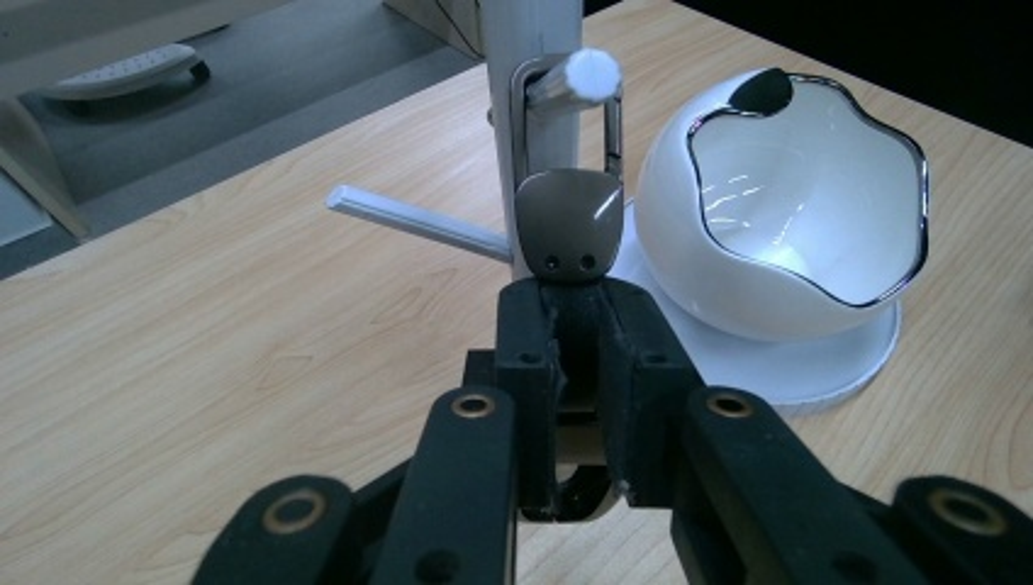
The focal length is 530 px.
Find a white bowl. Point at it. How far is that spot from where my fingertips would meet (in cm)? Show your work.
Where the fingertips would meet: pixel (561, 327), depth: about 11.4 cm
White bowl: pixel (783, 193), depth: about 29.9 cm
Ahead = object depth - fingertip depth = 29.9 - 11.4 = 18.5 cm
Right of the fingertips: about 14.2 cm
Down from the fingertips: about -6.4 cm
Total distance = sqrt(ahead^2 + right^2 + down^2) = sqrt(18.5^2 + 14.2^2 + (-6.4)^2) = 24.2 cm
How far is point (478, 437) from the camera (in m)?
0.067
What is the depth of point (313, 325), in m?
0.308
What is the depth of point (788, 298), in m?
0.217
